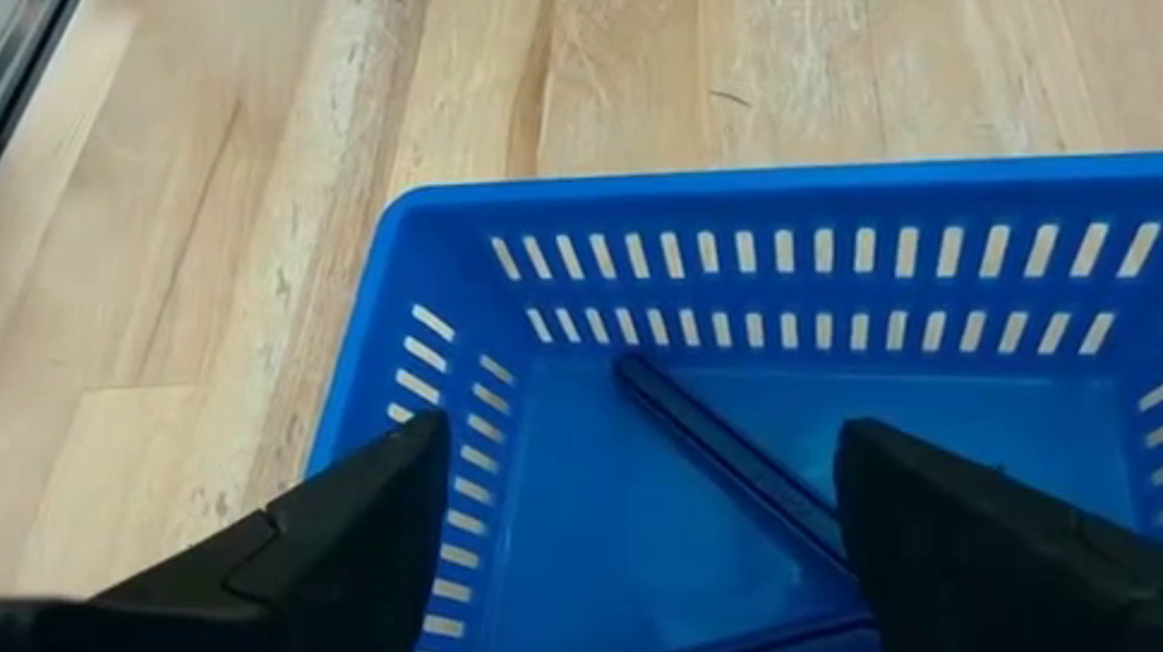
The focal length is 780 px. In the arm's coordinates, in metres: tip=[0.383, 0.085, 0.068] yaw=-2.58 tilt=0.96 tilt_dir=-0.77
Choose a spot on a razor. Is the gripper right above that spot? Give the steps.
Razor: pixel (727, 463)
Spot straight below the gripper: (711, 556)
Offset right in the picture: about 0.005 m
Offset up in the picture: about 0.018 m
Picture right, in the arm's axes = (cos(yaw), sin(yaw)) = (cos(-2.58), sin(-2.58)) = (-0.846, -0.533)
Picture up, in the arm's axes = (-sin(yaw), cos(yaw)) = (0.533, -0.846)
Move = offset right * picture right + offset up * picture up = 0.005 * (-0.846, -0.533) + 0.018 * (0.533, -0.846) = (0.005, -0.018) m
Goal = tip + move = (0.383, 0.085) + (0.005, -0.018) = (0.388, 0.067) m
Distance to move = sqrt(0.005^2 + (-0.018)^2) = 0.019 m
Lined up (within 0.02 m)? 0.019 < 0.02, so yes
